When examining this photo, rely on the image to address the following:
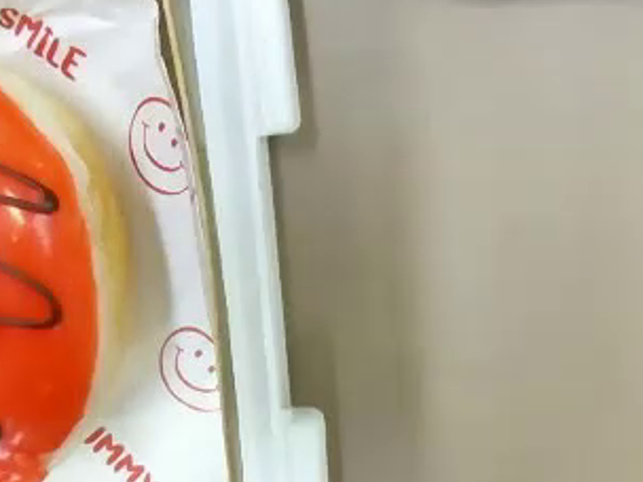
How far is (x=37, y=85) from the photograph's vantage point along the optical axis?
128 millimetres

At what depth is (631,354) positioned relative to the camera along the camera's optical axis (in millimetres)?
256

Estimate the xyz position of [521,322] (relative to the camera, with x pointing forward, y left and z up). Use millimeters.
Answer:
(267, -72, -28)

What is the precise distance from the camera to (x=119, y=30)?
0.127 meters

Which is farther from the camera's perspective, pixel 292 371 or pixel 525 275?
pixel 292 371

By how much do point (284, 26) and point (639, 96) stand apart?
123 millimetres

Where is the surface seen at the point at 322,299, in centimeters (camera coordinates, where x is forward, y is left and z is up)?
(28.6, -0.1, -2.2)

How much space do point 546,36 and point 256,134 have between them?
0.106 m

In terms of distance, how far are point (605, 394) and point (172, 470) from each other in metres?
0.173

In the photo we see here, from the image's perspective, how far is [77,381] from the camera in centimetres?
12.3

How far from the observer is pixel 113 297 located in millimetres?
129

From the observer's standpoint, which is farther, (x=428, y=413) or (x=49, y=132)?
(x=428, y=413)

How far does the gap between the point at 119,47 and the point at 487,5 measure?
0.166 m

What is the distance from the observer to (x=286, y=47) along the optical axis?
254 mm

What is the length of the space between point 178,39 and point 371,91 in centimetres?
15.8

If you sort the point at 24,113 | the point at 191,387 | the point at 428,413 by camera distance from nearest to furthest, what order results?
1. the point at 24,113
2. the point at 191,387
3. the point at 428,413

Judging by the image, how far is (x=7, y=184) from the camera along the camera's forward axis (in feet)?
0.374

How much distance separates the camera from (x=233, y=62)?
27.7cm

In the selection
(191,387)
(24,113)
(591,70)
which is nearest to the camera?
(24,113)

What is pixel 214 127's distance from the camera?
11.13 inches

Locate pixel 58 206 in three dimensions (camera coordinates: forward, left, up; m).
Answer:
(0.117, 0.042, 0.006)

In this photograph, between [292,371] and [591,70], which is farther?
[292,371]

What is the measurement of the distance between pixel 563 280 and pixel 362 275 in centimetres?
7.3
